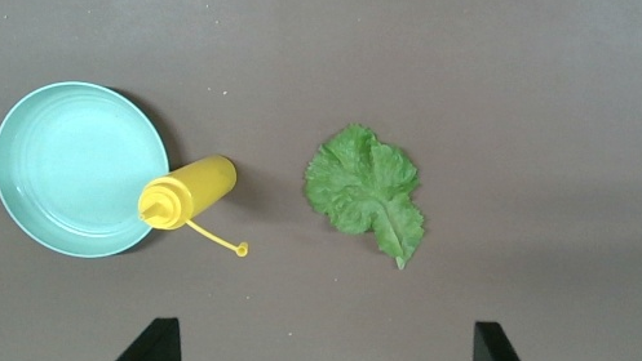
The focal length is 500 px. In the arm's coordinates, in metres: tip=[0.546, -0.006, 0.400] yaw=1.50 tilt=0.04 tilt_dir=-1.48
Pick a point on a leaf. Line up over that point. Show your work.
Leaf: pixel (359, 178)
Where the gripper would land: (365, 162)
Gap right in the image ≈ -0.007 m
Gap up in the image ≈ -0.018 m
Image right, in the arm's axes = (cos(yaw), sin(yaw)) = (cos(1.50), sin(1.50)) = (0.071, 0.997)
Image up, in the arm's axes = (-sin(yaw), cos(yaw)) = (-0.997, 0.071)
Move = gap right × image right + gap up × image up = -0.007 × (0.071, 0.997) + (-0.018) × (-0.997, 0.071) = (0.017, -0.008) m
Goal = tip + move = (0.546, -0.006) + (0.017, -0.008) = (0.563, -0.014) m
Distance to move = √(0.017² + (-0.008)²) = 0.019 m
Already lined up (within 0.02 m)? 0.019 < 0.02, so yes
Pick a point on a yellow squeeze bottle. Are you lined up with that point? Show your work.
Yellow squeeze bottle: pixel (178, 195)
Where the gripper would land: (365, 162)
Gap right in the image ≈ -0.153 m
Gap up in the image ≈ -0.007 m
Image right, in the arm's axes = (cos(yaw), sin(yaw)) = (cos(1.50), sin(1.50)) = (0.071, 0.997)
Image up, in the arm's axes = (-sin(yaw), cos(yaw)) = (-0.997, 0.071)
Move = gap right × image right + gap up × image up = -0.153 × (0.071, 0.997) + (-0.007) × (-0.997, 0.071) = (-0.004, -0.153) m
Goal = tip + move = (0.546, -0.006) + (-0.004, -0.153) = (0.542, -0.159) m
Distance to move = √((-0.004)² + (-0.153)²) = 0.153 m
Lined up (within 0.02 m)? 0.153 ≥ 0.02, so no
